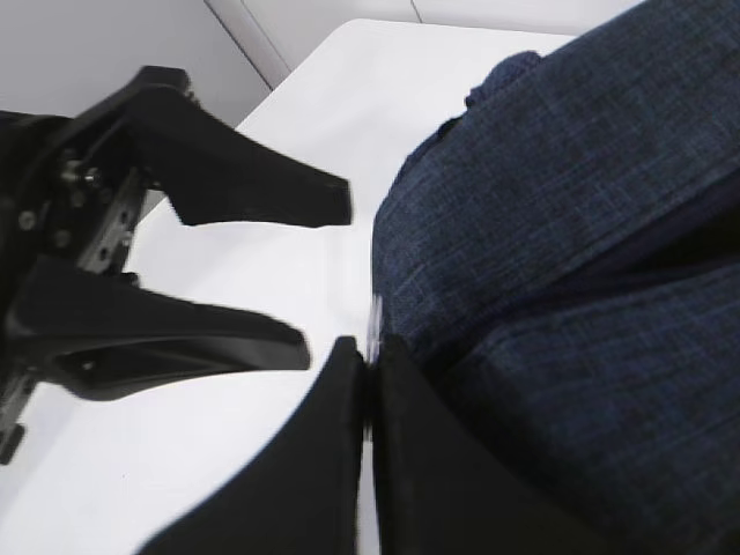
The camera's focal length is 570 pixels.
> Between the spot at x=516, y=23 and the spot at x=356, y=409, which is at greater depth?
The spot at x=516, y=23
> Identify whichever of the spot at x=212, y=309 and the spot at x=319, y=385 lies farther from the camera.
The spot at x=212, y=309
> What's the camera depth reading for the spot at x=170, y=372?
0.165 m
